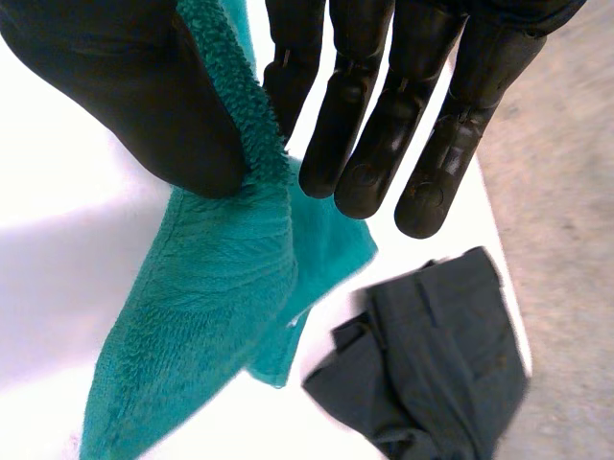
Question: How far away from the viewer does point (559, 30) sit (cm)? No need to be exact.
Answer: Roughly 54 cm.

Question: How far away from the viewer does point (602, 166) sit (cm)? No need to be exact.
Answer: Roughly 53 cm.

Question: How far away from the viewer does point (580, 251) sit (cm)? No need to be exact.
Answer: Roughly 57 cm.

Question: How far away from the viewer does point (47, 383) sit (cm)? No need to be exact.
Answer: Roughly 21 cm.

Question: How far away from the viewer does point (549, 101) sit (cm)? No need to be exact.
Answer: Roughly 57 cm.

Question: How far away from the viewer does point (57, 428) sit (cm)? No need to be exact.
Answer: Roughly 21 cm.

